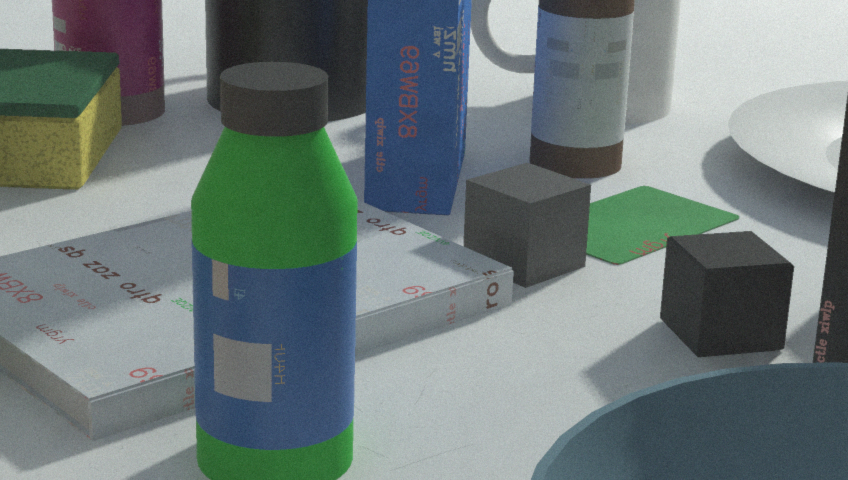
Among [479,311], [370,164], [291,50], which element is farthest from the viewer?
[291,50]

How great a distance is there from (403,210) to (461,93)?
63 mm

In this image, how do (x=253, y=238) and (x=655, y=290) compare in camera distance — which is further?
(x=655, y=290)

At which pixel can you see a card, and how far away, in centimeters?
[646, 223], 69.2 centimeters

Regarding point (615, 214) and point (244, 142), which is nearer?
point (244, 142)

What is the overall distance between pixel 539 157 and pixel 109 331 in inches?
10.84

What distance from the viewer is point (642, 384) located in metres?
0.548

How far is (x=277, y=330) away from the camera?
45.3 centimetres

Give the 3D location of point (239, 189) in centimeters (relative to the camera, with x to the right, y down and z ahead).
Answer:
(-5.1, -1.4, 44.4)

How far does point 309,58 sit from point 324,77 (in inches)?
14.04

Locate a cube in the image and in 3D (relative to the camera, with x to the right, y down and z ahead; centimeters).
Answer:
(726, 293), at (10.5, 1.9, 56.2)

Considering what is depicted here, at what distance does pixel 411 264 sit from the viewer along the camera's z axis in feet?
1.982

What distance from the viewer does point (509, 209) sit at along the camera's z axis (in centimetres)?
62.0

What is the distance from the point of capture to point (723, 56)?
967 millimetres

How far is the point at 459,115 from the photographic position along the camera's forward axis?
0.715 meters

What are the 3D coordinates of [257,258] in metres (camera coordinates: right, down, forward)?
(-0.046, 0.005, 0.445)

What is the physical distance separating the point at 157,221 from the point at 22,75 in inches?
5.64

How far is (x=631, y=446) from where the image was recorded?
43.0 centimetres

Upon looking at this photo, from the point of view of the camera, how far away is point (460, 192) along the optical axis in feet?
2.377
